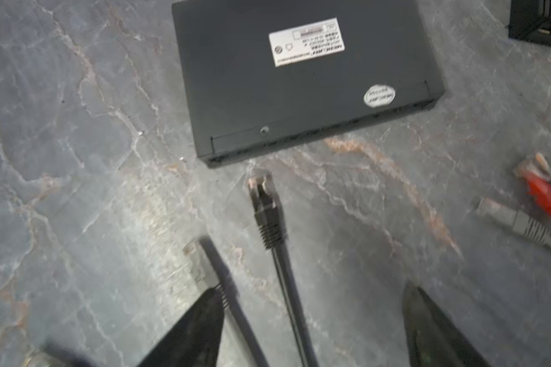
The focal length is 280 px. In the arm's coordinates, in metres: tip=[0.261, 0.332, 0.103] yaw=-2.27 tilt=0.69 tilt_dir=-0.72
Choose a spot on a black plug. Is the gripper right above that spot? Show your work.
Black plug: at (266, 206)
Going straight down, the gripper lands at: (306, 259)
Error right in the picture ≈ -0.024 m
Error up in the picture ≈ 0.030 m
Picture right, in the arm's axes = (cos(yaw), sin(yaw)) = (cos(-2.27), sin(-2.27)) = (-0.644, -0.765)
Picture up, in the arm's axes = (-sin(yaw), cos(yaw)) = (0.765, -0.644)
Move = error right · picture right + error up · picture up = -0.024 · (-0.644, -0.765) + 0.030 · (0.765, -0.644) = (0.038, -0.001) m
Target = tip + move = (0.261, 0.332) + (0.038, -0.001) = (0.299, 0.331) m
Length of the move = √(0.038² + (-0.001)²) = 0.038 m
Lined up (within 0.02 m)? 0.038 ≥ 0.02, so no
